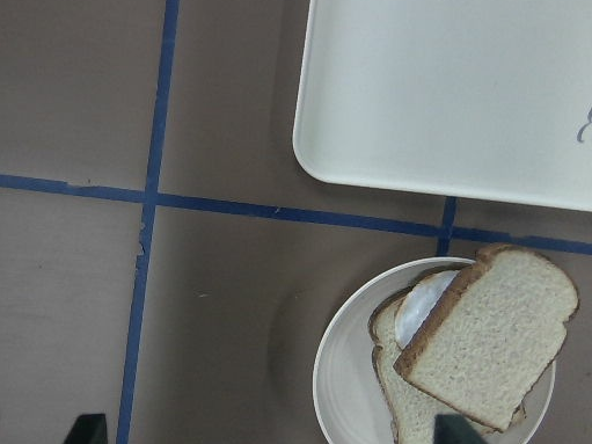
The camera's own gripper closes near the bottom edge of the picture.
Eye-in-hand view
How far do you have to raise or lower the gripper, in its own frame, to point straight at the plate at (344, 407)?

11.2 centimeters down.

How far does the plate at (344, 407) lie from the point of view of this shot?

43.8 centimeters.

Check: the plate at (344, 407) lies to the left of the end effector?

No.

